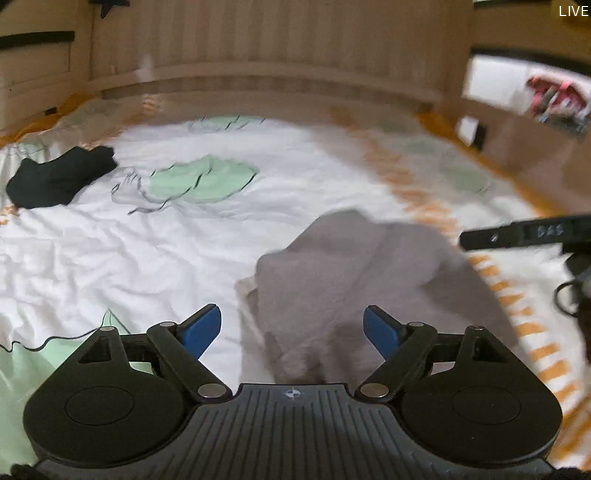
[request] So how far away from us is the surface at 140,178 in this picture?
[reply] approximately 46.8 cm
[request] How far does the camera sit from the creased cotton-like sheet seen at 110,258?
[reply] approximately 27.0 cm
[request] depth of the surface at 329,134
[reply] approximately 74.5 cm
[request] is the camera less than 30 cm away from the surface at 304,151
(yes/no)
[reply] no
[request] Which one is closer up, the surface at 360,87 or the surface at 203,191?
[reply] the surface at 203,191
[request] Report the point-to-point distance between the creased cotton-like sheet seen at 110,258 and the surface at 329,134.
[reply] approximately 66.6 cm
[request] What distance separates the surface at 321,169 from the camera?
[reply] approximately 54.5 cm
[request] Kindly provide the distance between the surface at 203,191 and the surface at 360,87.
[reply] approximately 101.7 cm
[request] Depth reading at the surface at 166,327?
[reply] approximately 9.1 cm
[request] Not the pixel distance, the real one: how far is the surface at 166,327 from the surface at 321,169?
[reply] approximately 50.3 cm
